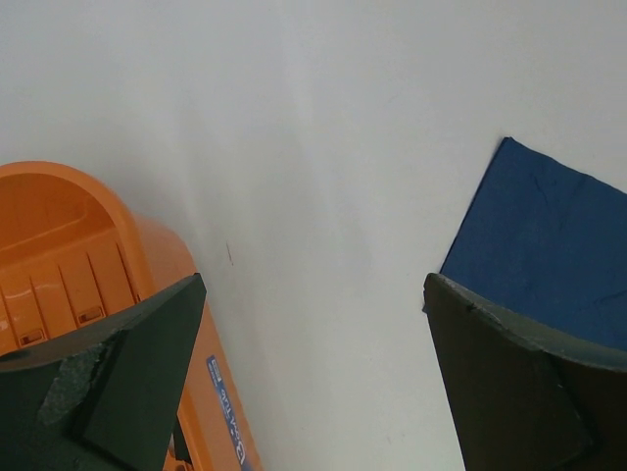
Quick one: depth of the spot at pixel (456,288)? 12.6 cm
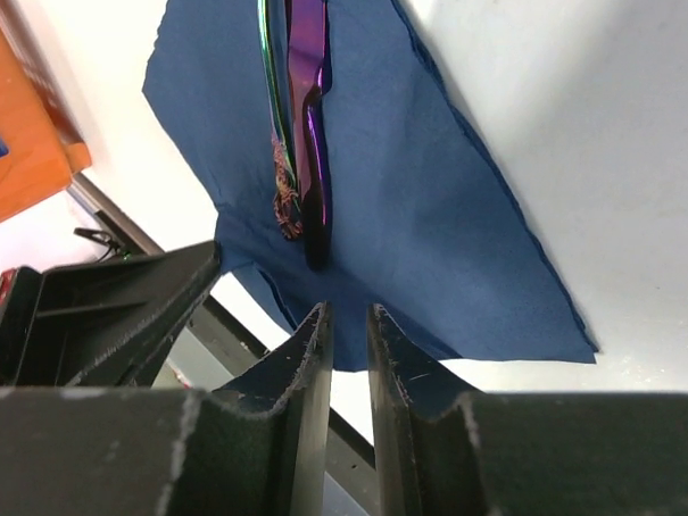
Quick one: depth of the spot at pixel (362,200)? 18.4 cm
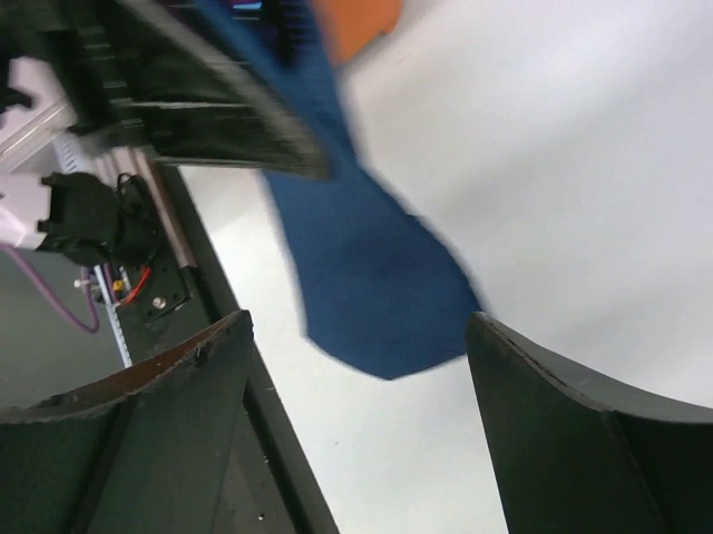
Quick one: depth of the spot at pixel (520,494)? 10.0 cm
